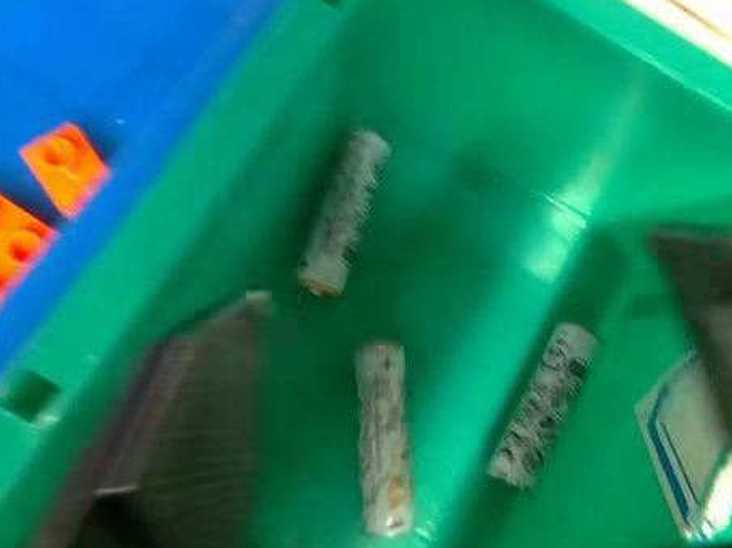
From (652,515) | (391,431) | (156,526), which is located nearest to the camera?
(156,526)

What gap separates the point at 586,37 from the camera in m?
0.131

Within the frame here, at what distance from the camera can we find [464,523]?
0.627 ft

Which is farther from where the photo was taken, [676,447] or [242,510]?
[676,447]

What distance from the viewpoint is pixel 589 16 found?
128 millimetres

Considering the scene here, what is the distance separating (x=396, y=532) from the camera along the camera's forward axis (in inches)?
7.12

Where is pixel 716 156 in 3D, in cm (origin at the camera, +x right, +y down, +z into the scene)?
(8.3, -2.8, 14.5)

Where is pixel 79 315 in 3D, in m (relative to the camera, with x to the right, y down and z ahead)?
(-0.045, 0.007, 0.102)

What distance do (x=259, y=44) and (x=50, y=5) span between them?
122 millimetres

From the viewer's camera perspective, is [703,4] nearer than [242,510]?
No

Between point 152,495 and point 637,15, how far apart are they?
12.9 centimetres

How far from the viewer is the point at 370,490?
182mm

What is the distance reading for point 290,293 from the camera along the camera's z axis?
189 millimetres

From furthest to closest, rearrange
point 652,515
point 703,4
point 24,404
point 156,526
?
1. point 703,4
2. point 652,515
3. point 24,404
4. point 156,526

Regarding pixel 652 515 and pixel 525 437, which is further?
pixel 525 437

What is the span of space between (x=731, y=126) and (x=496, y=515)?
0.413ft

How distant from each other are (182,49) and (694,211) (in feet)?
0.527

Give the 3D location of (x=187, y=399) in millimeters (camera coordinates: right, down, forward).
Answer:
(-21, 15, 77)

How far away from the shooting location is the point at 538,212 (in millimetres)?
206

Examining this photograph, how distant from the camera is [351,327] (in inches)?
7.56

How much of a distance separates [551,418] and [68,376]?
134 millimetres

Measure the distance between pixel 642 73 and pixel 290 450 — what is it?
0.442 ft

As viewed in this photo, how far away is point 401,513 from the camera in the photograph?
181 millimetres
